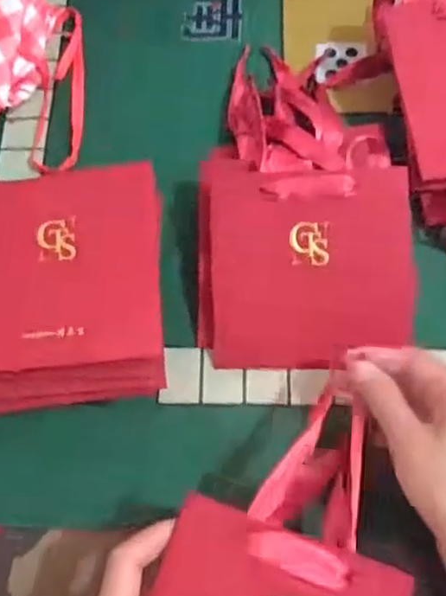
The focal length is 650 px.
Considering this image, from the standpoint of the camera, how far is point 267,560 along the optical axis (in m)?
0.375

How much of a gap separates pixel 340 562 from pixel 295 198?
9.19 inches

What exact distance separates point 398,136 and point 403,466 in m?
0.261

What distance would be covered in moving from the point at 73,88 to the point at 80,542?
36.2 centimetres

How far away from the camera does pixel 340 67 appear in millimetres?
548

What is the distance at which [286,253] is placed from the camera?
0.460 meters

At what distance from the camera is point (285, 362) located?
46.7cm

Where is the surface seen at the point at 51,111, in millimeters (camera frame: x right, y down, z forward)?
(-149, -163, 554)

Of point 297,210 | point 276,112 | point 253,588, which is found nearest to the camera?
point 253,588

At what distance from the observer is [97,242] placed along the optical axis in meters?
0.453

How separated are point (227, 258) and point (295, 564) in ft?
0.665

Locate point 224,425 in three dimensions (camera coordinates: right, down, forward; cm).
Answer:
(0.1, 9.0, 47.4)

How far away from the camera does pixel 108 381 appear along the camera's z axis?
1.521 feet

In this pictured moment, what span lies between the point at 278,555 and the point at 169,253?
221 mm

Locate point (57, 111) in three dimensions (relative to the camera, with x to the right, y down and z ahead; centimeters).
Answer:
(-14.4, -16.3, 55.3)

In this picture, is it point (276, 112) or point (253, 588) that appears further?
point (276, 112)

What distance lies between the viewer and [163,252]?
48.1 cm

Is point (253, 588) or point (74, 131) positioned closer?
point (253, 588)

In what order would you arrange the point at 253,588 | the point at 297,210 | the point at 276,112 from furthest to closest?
1. the point at 276,112
2. the point at 297,210
3. the point at 253,588

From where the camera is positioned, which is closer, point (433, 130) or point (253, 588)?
point (253, 588)

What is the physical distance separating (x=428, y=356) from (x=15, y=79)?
0.395 metres

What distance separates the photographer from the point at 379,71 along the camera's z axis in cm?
53.8

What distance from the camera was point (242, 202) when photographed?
0.456m
